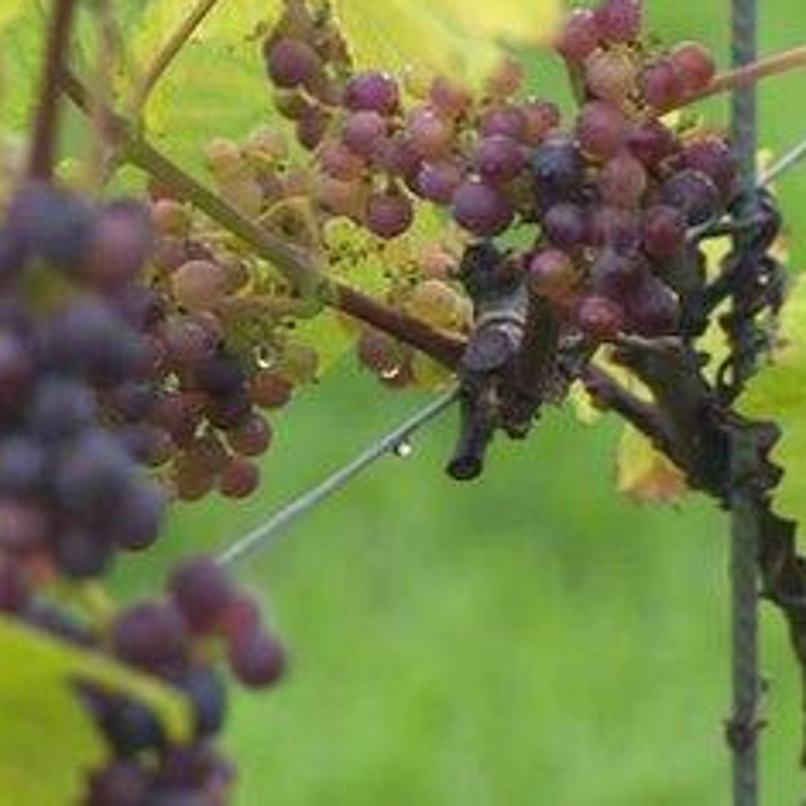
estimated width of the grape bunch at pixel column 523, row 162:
0.10 metres.
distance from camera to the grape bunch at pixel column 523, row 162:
1.53 metres.
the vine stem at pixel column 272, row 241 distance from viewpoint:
1.55 metres.
